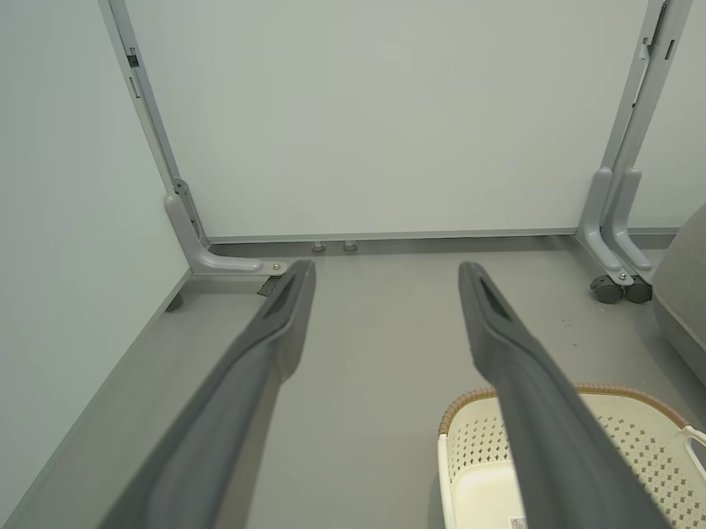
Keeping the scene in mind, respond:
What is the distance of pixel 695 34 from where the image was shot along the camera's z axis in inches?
23.41

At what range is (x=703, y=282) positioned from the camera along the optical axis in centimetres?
50.0

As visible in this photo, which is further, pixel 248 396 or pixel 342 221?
pixel 342 221

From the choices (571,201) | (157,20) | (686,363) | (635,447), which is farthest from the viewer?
(571,201)

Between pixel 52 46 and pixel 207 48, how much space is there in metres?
0.264

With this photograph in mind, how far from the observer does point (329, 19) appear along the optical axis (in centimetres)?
62.6

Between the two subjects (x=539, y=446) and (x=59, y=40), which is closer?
(x=539, y=446)

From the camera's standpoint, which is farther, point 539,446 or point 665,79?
point 665,79

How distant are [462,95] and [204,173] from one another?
0.575m

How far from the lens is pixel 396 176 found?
31.39 inches

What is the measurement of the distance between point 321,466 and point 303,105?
64.4 cm

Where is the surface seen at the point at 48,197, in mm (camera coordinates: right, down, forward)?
(-392, -87, 474)

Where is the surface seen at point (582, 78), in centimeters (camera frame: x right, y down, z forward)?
(45.1, -36.7, 65.8)

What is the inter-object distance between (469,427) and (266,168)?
64.0 centimetres

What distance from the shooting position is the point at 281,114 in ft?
2.392

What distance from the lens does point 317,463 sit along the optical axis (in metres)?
0.546

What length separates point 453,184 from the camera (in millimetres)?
804

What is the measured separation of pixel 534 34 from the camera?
0.620m

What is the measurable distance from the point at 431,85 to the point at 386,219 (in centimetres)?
30.9

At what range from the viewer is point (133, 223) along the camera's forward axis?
0.632 metres

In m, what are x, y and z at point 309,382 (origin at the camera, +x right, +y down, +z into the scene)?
(-0.075, 0.210, 0.657)

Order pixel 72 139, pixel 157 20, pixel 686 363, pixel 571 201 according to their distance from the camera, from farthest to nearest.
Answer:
pixel 571 201 > pixel 157 20 > pixel 686 363 > pixel 72 139

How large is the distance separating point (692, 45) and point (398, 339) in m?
0.801
